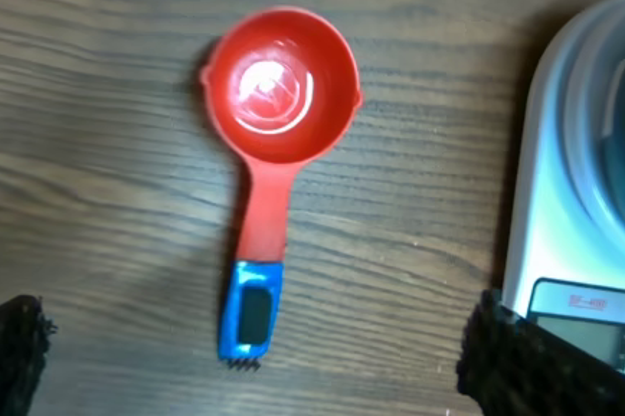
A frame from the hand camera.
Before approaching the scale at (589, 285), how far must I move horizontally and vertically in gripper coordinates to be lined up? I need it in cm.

16.3 cm to the right, 8.7 cm down

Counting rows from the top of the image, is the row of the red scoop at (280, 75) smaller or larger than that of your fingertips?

Smaller

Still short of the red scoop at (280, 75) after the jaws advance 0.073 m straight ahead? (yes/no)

Yes

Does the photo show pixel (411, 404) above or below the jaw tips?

Below

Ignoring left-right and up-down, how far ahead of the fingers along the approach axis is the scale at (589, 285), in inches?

4.3 in

